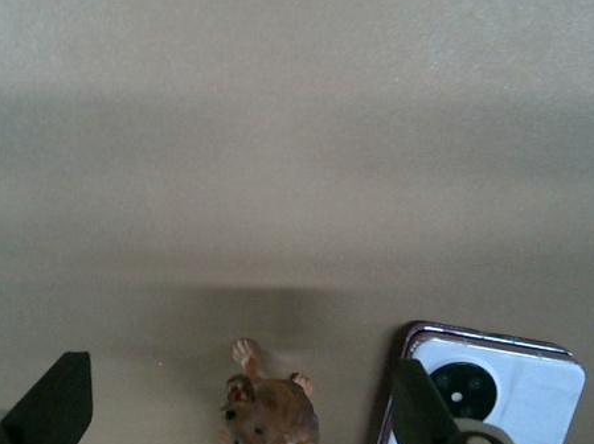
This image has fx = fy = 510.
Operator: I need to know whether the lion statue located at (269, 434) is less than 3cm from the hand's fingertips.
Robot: Yep
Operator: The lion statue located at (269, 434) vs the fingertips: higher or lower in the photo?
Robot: Lower
